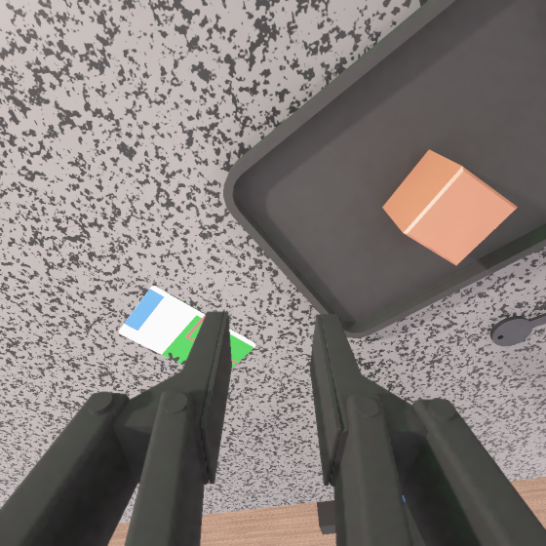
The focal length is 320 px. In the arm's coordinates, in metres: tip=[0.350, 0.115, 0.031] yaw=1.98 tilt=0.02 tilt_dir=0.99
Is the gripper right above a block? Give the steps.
Block: pixel (447, 208)
Spot straight below the gripper: (271, 219)
Error right in the picture ≈ 0.076 m
Error up in the picture ≈ 0.022 m
Picture right, in the arm's axes = (cos(yaw), sin(yaw)) = (cos(1.98), sin(1.98)) = (-0.398, 0.917)
Picture up, in the arm's axes = (-sin(yaw), cos(yaw)) = (-0.917, -0.398)
Move = error right × picture right + error up × picture up = 0.076 × (-0.398, 0.917) + 0.022 × (-0.917, -0.398) = (-0.050, 0.061) m
Goal = tip + move = (0.350, 0.115) + (-0.050, 0.061) = (0.300, 0.176) m
Length of the move = √((-0.050)² + 0.061²) = 0.079 m
Lined up (within 0.02 m)? 0.079 ≥ 0.02, so no
